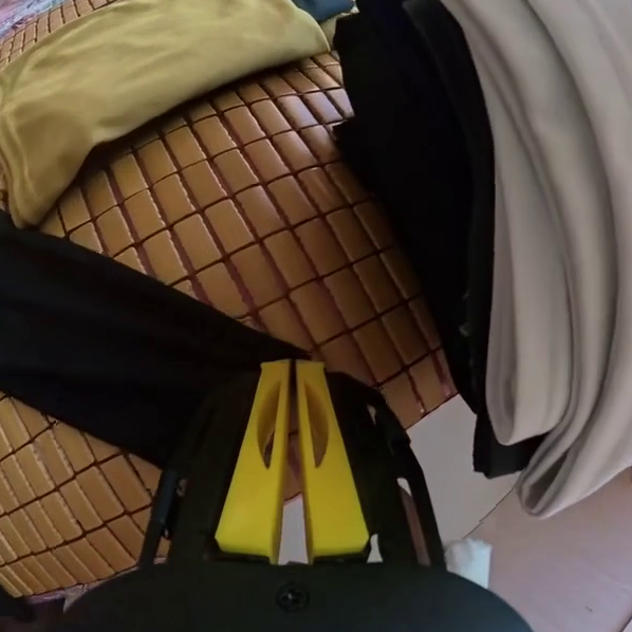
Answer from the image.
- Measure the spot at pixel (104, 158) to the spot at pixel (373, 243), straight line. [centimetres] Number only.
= 21.9
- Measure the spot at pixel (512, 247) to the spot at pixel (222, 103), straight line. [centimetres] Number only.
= 24.1
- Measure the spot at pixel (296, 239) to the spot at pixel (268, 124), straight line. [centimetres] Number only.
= 10.5
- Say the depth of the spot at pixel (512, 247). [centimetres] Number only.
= 7.8
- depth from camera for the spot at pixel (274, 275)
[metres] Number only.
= 0.190
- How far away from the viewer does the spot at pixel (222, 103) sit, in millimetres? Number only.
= 206
